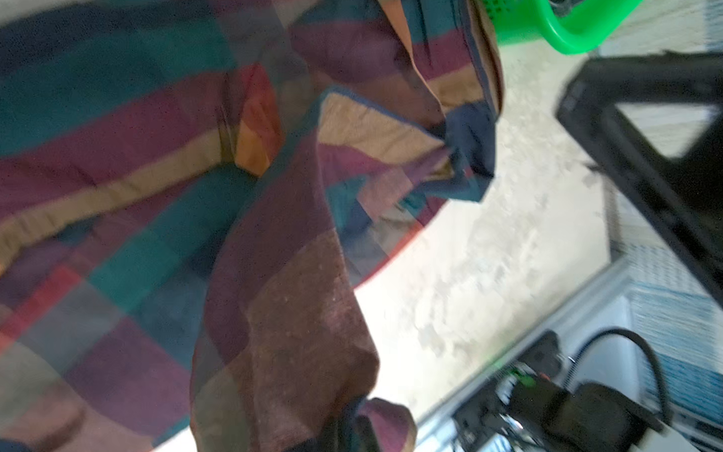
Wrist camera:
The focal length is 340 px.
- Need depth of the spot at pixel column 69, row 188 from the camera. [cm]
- Around 19.3 centimeters.
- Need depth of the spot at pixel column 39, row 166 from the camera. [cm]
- Around 18.7 centimeters.
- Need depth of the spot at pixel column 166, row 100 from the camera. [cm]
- Around 21.3 centimeters.
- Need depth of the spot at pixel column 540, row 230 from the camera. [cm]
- Around 46.2 centimeters.
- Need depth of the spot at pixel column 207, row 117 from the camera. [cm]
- Around 22.3 centimeters.
